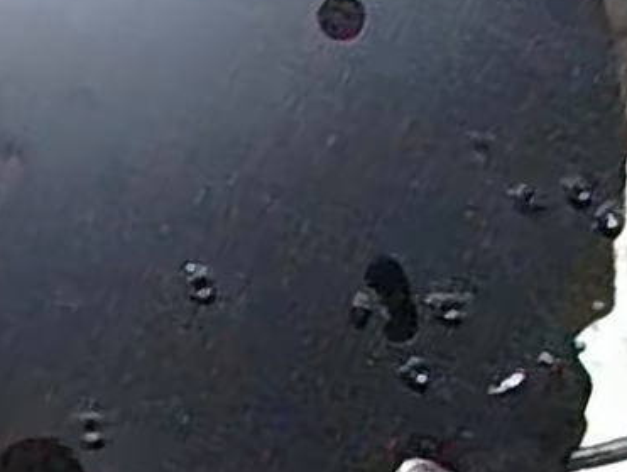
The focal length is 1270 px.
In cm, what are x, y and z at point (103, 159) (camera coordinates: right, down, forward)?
(-8.4, -3.1, 52.3)

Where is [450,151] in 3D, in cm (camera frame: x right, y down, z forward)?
(5.9, -3.6, 54.5)

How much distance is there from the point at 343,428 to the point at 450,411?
4.6 cm

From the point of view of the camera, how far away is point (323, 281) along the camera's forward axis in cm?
53.5

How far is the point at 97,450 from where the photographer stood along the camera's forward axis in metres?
0.514

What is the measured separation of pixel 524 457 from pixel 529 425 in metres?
0.013

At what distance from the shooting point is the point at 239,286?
53.0cm

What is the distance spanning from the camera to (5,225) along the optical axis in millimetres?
517

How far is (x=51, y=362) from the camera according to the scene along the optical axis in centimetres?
51.4

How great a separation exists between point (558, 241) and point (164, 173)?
16.9cm

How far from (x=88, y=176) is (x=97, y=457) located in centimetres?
11.0

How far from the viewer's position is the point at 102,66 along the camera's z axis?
0.523 metres

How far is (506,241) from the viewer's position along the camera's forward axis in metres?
0.543

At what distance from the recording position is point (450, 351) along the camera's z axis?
538 mm

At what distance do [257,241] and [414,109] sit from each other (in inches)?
3.43

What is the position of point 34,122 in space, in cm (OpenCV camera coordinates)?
(-11.0, -4.5, 51.8)

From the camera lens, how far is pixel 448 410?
538 mm

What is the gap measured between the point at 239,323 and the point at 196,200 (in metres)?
0.053
